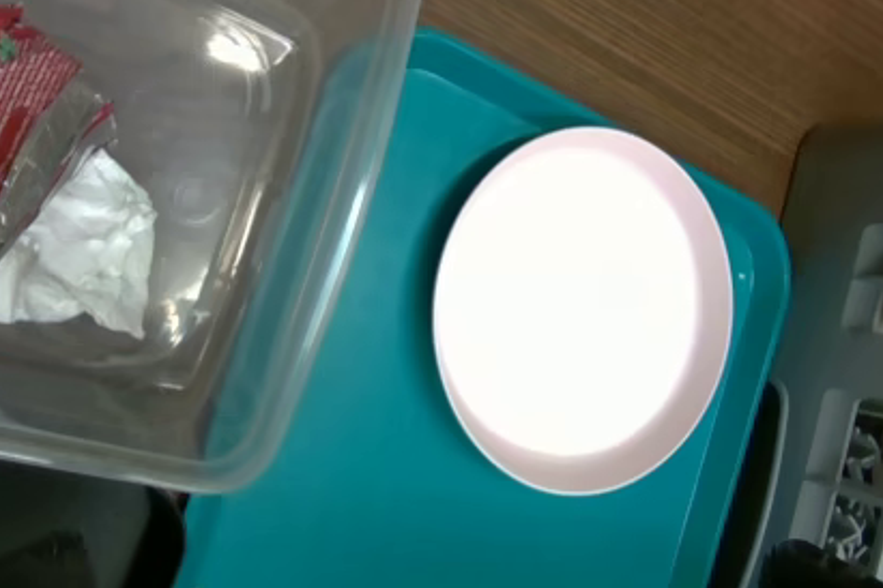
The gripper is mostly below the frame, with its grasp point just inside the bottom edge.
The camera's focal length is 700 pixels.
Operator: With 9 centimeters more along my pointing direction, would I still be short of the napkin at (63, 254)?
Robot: yes
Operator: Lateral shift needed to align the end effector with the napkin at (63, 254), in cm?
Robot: 12.7 centimeters left
